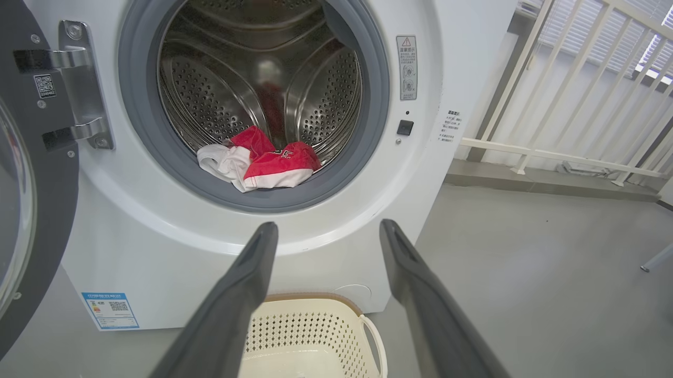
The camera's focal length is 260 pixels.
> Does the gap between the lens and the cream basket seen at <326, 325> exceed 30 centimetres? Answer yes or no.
yes
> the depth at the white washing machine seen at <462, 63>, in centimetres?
34.1 centimetres
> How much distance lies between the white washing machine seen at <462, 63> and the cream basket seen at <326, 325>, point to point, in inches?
20.7 inches
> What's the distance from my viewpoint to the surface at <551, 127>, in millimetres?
1520 millimetres
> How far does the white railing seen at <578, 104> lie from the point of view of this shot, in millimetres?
1443 millimetres
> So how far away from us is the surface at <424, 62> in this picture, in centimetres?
34.7 centimetres
